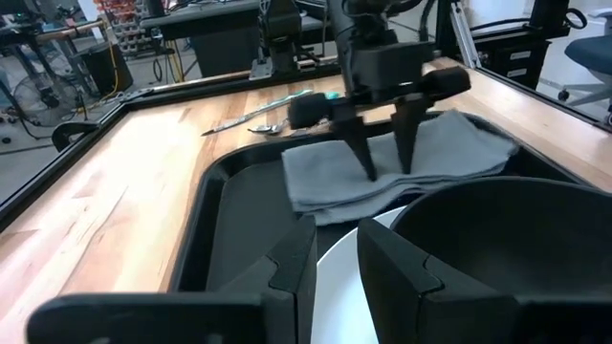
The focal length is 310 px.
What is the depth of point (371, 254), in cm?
8.3
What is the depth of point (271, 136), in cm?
49.8
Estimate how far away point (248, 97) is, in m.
0.66
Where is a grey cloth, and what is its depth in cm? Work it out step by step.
Pixel: (462, 153)
Edges: (289, 192), (510, 139)
Size in pixels = sqrt((510 - 289)^2 + (192 - 139)^2) = 227 px
Actual size ≈ 26.3 cm
Depth = focal length * actual size / size in pixels = 310 * 26.3 / 227 = 35.9 cm
